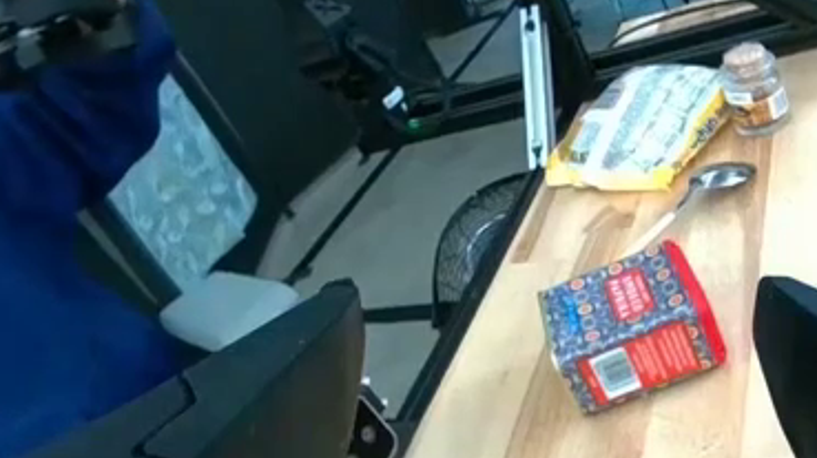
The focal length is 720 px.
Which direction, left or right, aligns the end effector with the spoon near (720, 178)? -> right
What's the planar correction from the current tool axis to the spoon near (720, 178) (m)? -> right 0.136 metres; down 0.107 metres
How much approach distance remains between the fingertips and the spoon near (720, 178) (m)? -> approx. 0.373 metres
